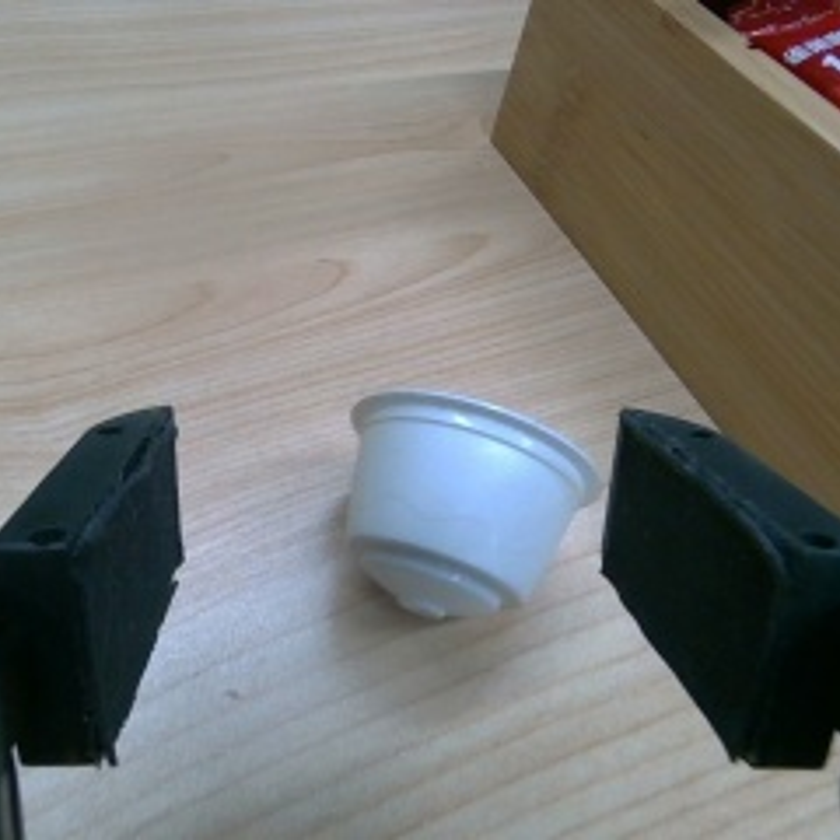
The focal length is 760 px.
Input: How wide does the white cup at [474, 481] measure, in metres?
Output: 0.043 m
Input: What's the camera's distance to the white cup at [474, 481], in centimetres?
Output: 14.3 cm
